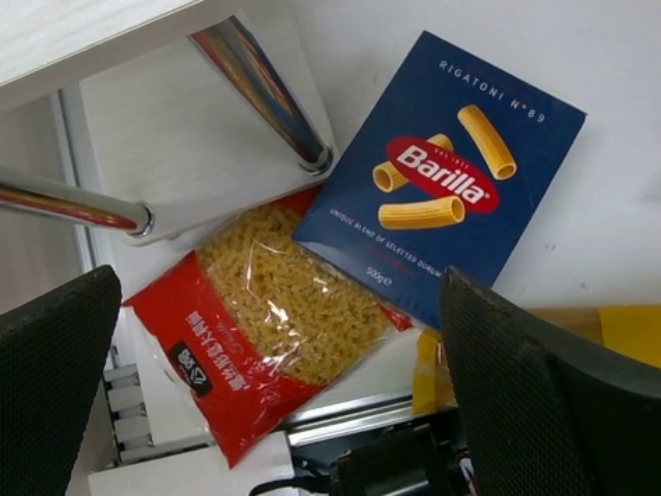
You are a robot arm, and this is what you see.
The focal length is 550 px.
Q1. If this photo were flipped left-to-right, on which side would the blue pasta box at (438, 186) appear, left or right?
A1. left

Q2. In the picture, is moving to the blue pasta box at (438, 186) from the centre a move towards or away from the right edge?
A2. towards

